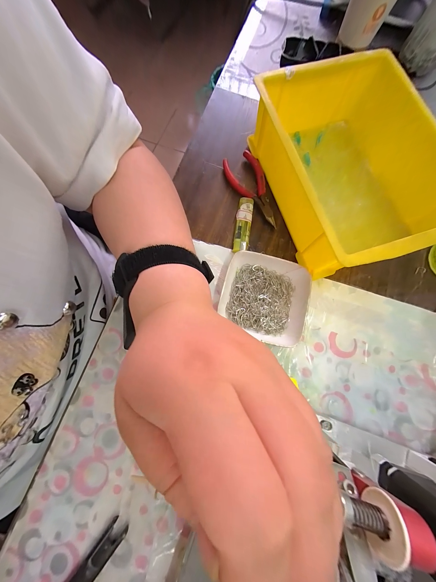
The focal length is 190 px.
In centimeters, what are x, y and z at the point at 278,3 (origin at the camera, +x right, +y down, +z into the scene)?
(10.9, -52.0, 33.8)

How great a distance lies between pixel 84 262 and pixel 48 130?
146 millimetres

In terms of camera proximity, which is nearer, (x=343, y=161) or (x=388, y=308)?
(x=388, y=308)

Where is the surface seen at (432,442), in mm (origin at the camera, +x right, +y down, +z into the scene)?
(230, 162, 200)

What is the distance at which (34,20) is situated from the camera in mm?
113

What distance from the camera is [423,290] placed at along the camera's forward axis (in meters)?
0.243

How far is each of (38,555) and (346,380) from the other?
352 mm

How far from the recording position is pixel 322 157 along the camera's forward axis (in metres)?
0.279

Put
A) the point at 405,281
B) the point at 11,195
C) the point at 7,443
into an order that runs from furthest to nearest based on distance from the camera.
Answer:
the point at 405,281 > the point at 7,443 > the point at 11,195

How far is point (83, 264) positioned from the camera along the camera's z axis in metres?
0.240

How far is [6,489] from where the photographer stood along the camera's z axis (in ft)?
0.837

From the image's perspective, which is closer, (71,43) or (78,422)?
(71,43)

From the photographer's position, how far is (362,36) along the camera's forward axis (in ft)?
0.964

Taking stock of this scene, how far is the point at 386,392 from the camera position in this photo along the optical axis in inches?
8.39

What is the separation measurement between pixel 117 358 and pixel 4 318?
0.115 m

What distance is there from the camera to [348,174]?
27.0 cm

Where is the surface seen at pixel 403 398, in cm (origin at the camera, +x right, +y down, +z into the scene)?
(21.1, 12.2, 21.2)

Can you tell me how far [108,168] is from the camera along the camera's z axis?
0.166 metres

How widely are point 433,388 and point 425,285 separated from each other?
0.126 metres

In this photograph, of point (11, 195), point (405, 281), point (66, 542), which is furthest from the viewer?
point (405, 281)

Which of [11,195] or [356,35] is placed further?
[356,35]

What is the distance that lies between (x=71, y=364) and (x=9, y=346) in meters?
0.103

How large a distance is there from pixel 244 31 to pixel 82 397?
75.4cm
